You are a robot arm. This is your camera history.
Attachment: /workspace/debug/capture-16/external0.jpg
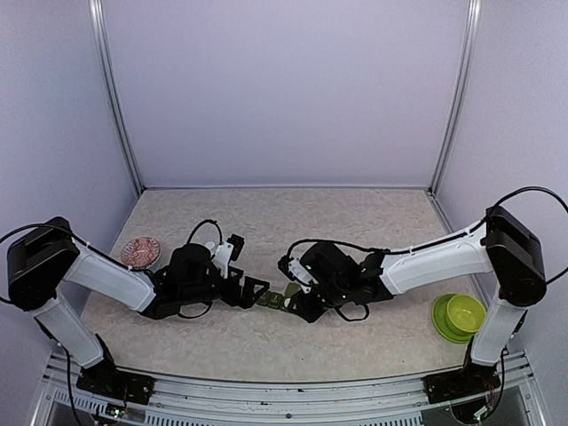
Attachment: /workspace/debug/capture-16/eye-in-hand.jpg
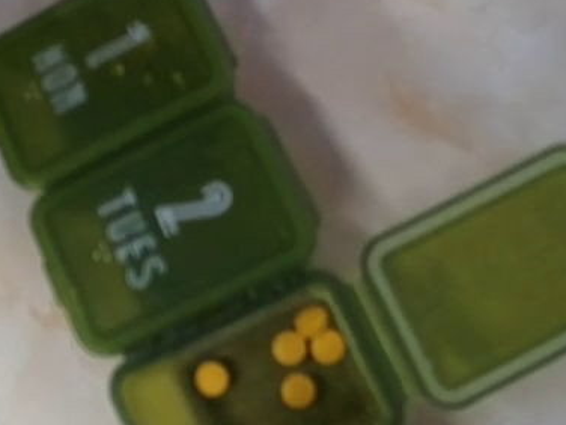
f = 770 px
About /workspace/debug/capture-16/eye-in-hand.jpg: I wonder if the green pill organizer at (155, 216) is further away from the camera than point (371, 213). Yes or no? no
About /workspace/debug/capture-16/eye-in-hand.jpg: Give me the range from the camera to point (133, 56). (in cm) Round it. 12 cm
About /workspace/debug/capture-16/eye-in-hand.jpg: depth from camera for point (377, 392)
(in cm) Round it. 11 cm
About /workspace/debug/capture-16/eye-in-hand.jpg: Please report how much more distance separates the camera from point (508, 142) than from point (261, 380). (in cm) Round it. 3 cm
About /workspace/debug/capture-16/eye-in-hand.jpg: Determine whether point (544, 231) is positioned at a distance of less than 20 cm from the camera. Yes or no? yes
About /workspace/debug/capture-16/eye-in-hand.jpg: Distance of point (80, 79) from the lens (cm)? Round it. 12 cm
